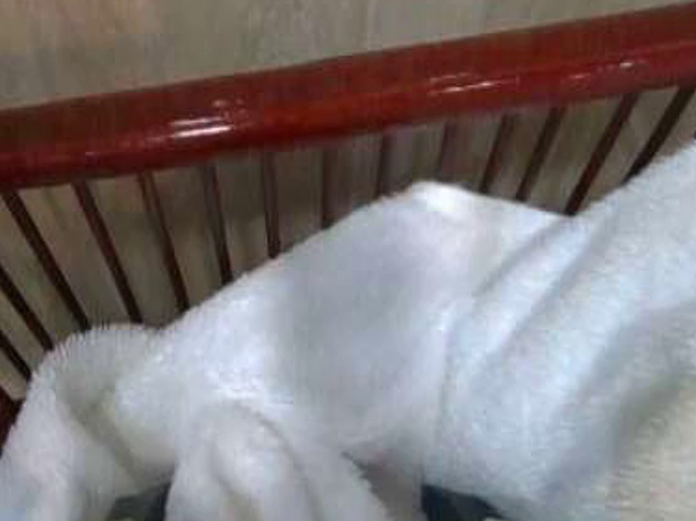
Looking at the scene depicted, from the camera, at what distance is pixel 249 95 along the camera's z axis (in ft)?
0.60

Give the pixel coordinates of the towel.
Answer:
[561,393]

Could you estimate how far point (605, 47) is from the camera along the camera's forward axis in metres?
0.20

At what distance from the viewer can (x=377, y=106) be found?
188 mm

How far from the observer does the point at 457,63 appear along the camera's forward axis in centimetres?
19.0

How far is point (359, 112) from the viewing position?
18.6cm
